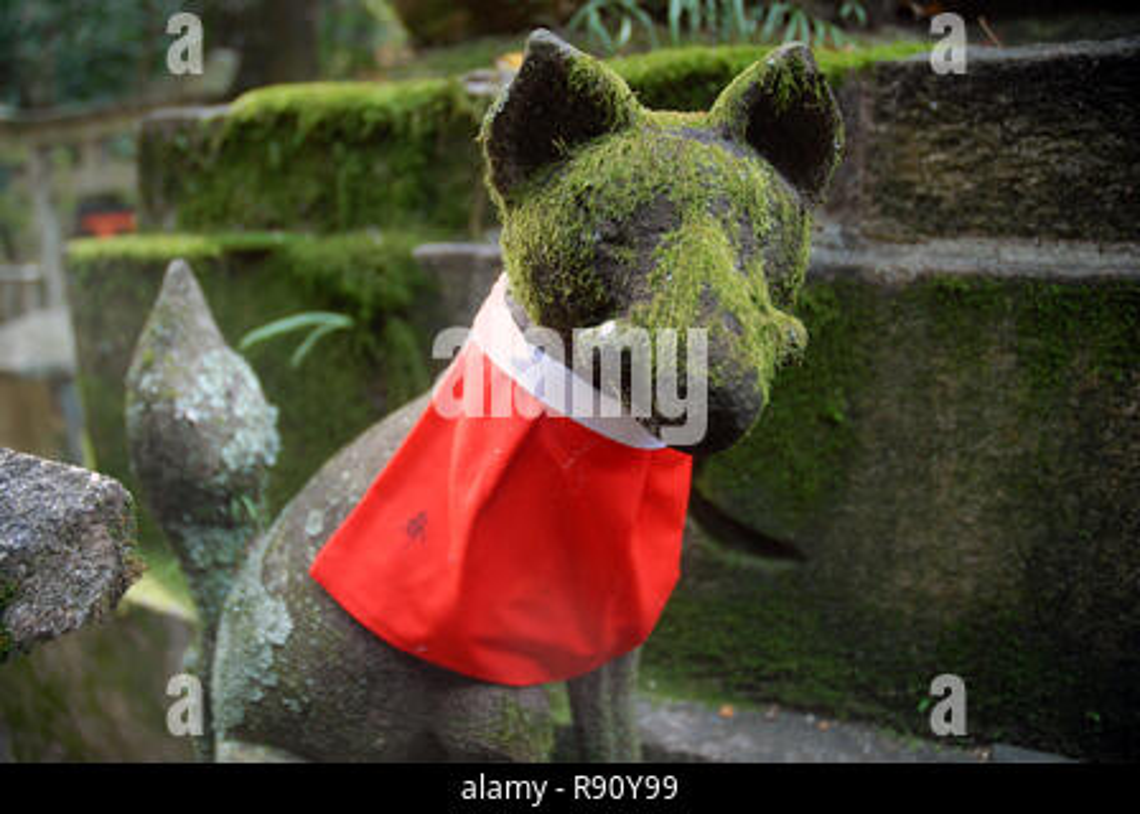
Question: Work out whether the stone fox statue at (561, 275) or the red bib at (515, 525) is the more distant one.
Options: the red bib | the stone fox statue
Answer: the red bib

Question: Work out whether the spot at (24, 474) or the spot at (846, 428) is the more distant one.
Options: the spot at (846, 428) | the spot at (24, 474)
Answer: the spot at (846, 428)

Question: Work out whether the spot at (716, 352) or the spot at (935, 565) is the more distant one.
Options: the spot at (935, 565) | the spot at (716, 352)
Answer: the spot at (935, 565)

Question: Using depth, how far is the stone fox statue at (561, 275) from the red bib at (515, 525)?
Options: 72 cm | 46 cm | 19 cm | 30 cm
Answer: 19 cm

Question: Give me the direct distance from the spot at (935, 565) to the spot at (24, 474).
Options: 37 cm | 72 cm | 141 cm
Answer: 72 cm

Question: Please give distance of the spot at (846, 428) from the spot at (716, 352).
Options: 45 cm | 83 cm | 155 cm | 24 cm
Answer: 45 cm

